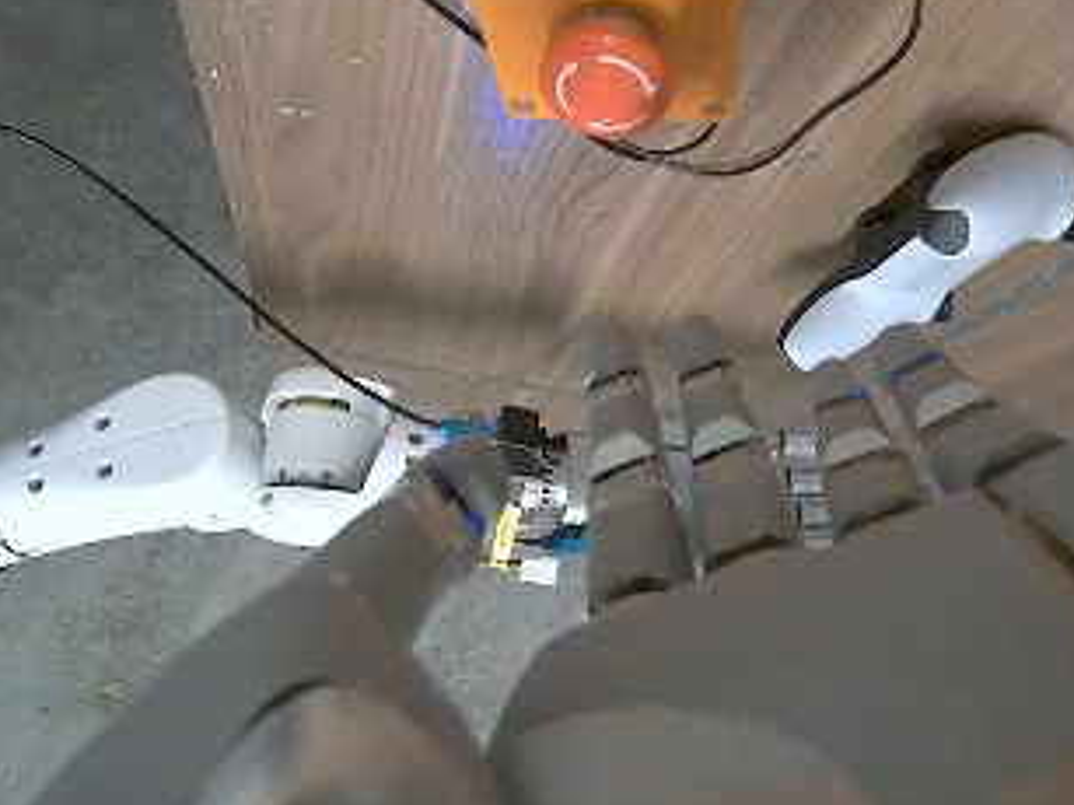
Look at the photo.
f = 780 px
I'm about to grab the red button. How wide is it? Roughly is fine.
About 4 centimeters, judging by the image.
